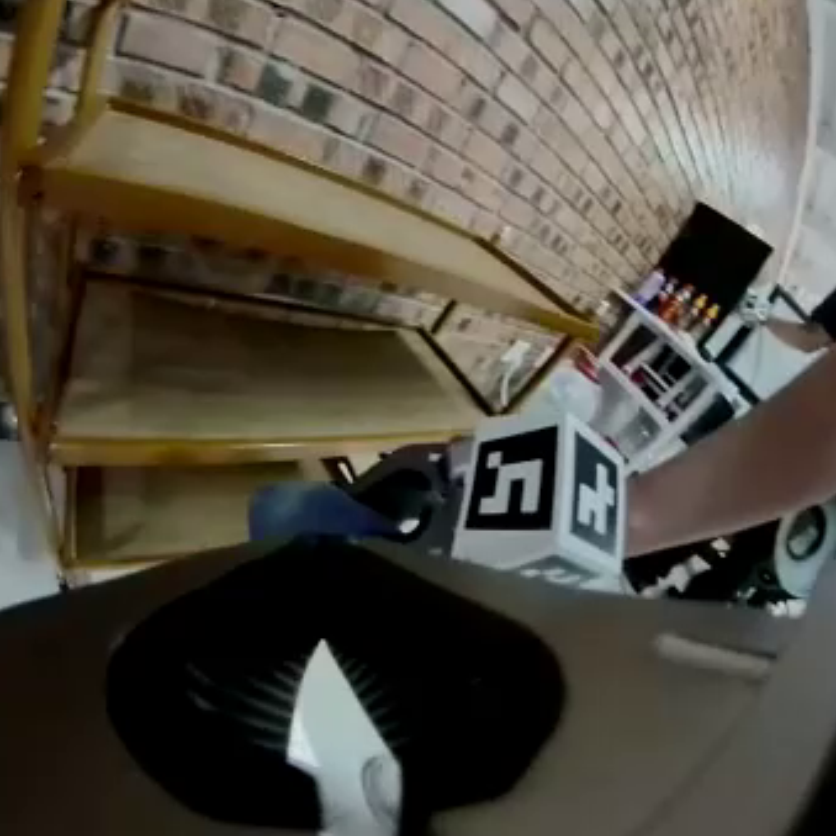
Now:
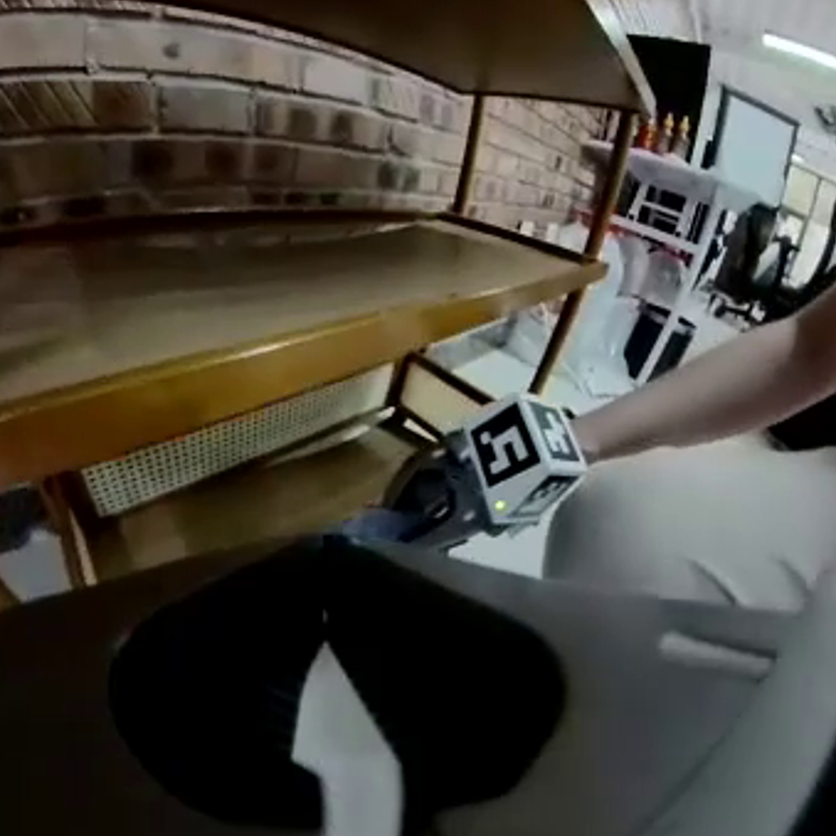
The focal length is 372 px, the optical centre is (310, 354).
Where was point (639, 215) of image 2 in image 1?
[633, 374]
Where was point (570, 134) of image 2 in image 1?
[601, 279]
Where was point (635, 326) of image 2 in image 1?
hidden
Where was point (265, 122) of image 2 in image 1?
hidden
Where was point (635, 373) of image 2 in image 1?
hidden
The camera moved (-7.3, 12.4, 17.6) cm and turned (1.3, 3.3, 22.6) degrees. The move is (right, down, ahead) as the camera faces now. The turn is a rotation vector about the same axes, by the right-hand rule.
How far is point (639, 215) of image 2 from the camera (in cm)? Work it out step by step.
In image 1: (633, 374)
Lens distortion: too large to triangulate
Depth ≈ 99.6 cm
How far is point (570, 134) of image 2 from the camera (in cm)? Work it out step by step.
In image 1: (601, 279)
Lens distortion: too large to triangulate
Depth ≈ 92.2 cm
